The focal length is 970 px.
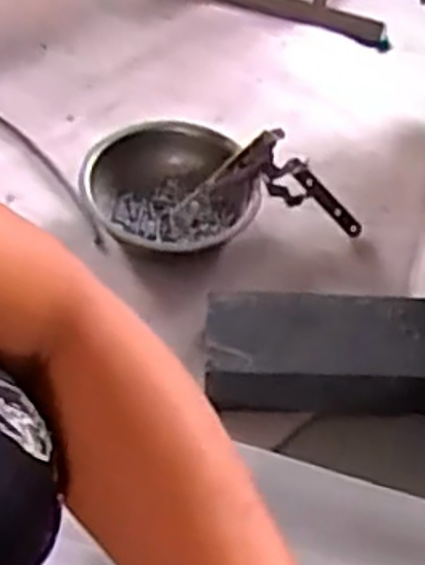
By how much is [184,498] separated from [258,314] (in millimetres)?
533

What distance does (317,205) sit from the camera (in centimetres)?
104.3

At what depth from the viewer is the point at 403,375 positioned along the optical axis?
846 mm

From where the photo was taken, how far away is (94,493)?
39.2 centimetres

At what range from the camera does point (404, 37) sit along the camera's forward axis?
54.71 inches

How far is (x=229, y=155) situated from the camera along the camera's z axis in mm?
1057

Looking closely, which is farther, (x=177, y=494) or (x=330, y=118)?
(x=330, y=118)

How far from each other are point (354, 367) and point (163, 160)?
35.7 centimetres

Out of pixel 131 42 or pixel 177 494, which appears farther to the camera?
pixel 131 42

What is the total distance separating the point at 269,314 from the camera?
35.43 inches

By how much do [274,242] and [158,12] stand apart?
1.618 ft

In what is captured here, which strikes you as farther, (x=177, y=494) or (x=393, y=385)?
(x=393, y=385)

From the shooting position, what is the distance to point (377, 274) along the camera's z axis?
1.017 metres

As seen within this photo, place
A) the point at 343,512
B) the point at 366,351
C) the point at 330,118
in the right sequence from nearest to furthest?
the point at 343,512 < the point at 366,351 < the point at 330,118

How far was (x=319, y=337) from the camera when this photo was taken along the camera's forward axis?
88.2cm

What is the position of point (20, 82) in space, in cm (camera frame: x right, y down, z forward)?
(-24.0, -25.1, 127.0)

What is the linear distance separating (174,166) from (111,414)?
724 mm

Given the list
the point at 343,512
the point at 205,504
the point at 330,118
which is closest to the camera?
the point at 205,504

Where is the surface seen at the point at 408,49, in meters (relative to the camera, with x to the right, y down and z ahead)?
(0.278, -0.330, 1.365)

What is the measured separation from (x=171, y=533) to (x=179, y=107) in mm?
932

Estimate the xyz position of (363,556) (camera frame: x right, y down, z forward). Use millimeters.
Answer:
(122, 223, 770)

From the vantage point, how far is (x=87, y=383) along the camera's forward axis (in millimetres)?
378

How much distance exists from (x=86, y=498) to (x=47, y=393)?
48 mm
